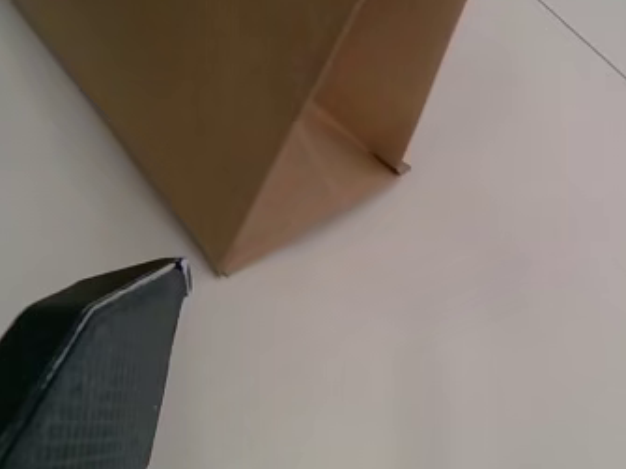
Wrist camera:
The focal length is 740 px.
depth reading for point (x=275, y=58)	8.2 inches.
estimated depth of point (x=88, y=288)	3.3 inches.
point (x=208, y=258) z-depth	9.5 inches.
Euclidean distance point (x=118, y=219) to point (x=88, y=288)	6.3 inches.
depth at point (x=51, y=17)	10.8 inches.
point (x=286, y=281) distance to camera	9.8 inches.
